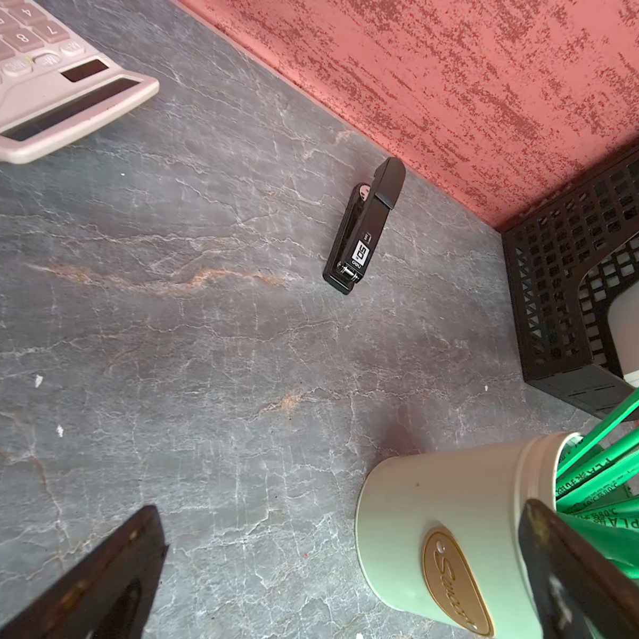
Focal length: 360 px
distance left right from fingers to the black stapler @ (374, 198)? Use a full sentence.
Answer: The side-to-side move that centers the gripper on the black stapler is 1.4 inches right.
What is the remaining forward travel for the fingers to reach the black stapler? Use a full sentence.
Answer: The fingertips would draw level with the black stapler after a forward move of 12.2 inches.
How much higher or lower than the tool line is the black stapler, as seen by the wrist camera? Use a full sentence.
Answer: Relative to where the jaws point in the wrist view, the black stapler is 1.0 inches up.
